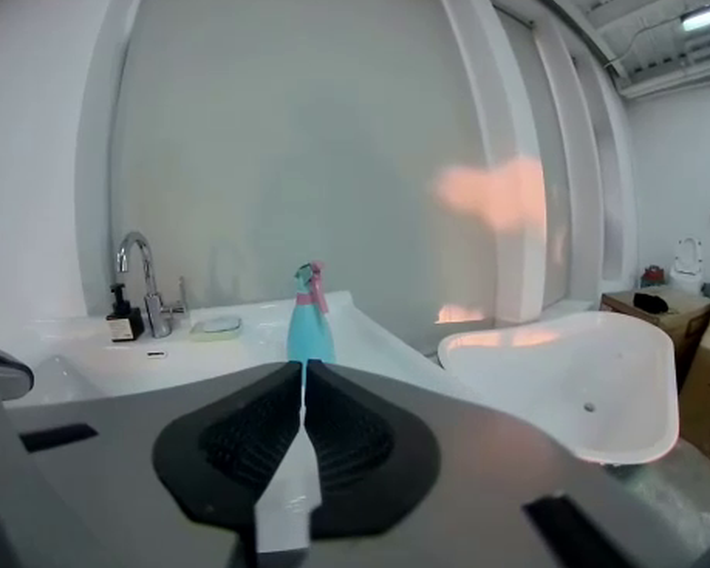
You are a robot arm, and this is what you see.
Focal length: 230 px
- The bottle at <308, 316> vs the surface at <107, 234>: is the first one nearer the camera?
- yes
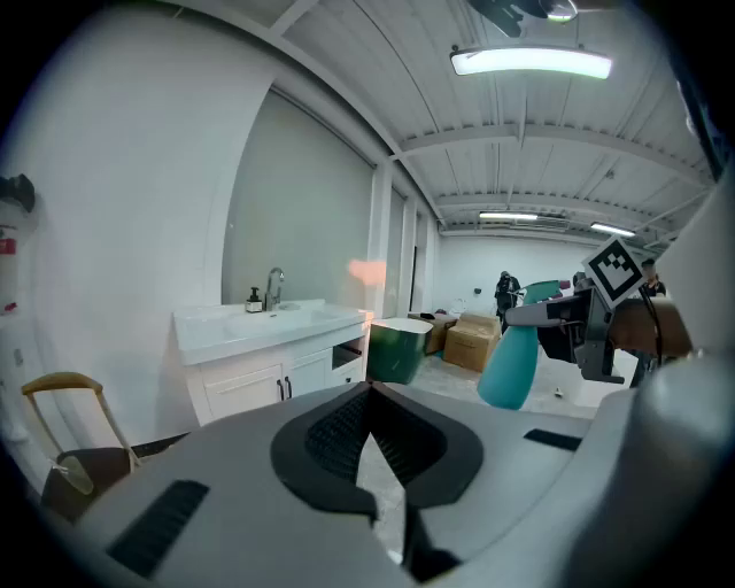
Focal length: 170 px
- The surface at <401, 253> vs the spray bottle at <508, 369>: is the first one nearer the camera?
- no
